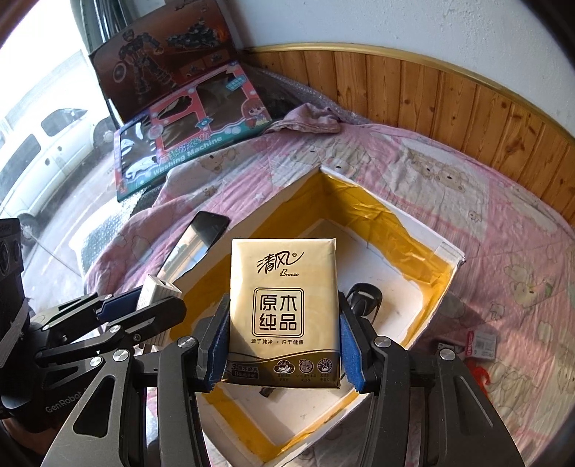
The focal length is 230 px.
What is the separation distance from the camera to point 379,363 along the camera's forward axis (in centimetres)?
6.9

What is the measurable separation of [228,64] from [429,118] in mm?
600

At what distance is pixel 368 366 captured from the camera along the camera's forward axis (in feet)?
0.226

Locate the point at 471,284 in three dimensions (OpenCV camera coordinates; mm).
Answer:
(300, 80, 276)

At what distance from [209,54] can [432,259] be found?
2.597ft

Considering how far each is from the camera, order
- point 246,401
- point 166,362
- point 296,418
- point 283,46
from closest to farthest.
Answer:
1. point 166,362
2. point 296,418
3. point 246,401
4. point 283,46

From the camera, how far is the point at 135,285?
0.387m

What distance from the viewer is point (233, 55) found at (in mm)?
557

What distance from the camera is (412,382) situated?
6.1 centimetres

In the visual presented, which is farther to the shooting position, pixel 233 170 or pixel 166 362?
pixel 233 170

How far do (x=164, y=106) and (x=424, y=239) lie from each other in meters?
0.756

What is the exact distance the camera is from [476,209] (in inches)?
13.85

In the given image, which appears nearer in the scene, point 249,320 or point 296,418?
point 249,320

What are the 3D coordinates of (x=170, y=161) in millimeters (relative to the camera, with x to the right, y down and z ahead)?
(-304, -189, 523)

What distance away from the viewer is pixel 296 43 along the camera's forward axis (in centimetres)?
48.4

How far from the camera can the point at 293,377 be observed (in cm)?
8.5

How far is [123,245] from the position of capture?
412mm

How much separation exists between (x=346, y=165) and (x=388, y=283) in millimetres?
279

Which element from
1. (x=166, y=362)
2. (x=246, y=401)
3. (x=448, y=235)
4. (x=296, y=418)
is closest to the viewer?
(x=166, y=362)

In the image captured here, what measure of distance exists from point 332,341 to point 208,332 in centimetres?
5.2

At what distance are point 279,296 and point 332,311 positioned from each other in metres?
0.025

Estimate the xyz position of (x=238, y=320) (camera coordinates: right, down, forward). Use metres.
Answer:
(-0.022, 0.039, 0.095)

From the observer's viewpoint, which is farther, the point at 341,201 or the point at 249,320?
the point at 341,201
